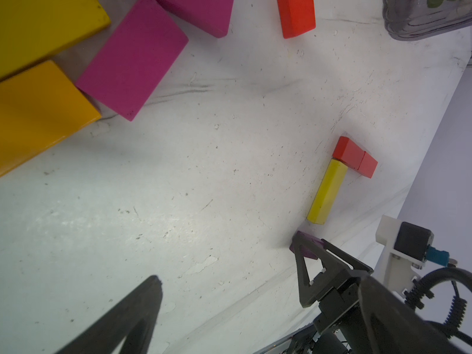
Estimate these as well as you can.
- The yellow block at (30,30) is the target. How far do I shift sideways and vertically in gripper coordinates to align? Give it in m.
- 0.101 meters left, 0.101 meters up
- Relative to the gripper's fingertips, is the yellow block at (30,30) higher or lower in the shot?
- Higher
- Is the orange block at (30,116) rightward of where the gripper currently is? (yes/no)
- No
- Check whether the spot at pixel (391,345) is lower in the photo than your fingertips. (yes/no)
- Yes
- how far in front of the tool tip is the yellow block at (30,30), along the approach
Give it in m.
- 0.041 meters
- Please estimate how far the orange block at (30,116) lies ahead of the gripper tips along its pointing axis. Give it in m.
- 0.033 meters
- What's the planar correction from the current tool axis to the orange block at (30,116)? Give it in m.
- 0.110 meters left, 0.069 meters up
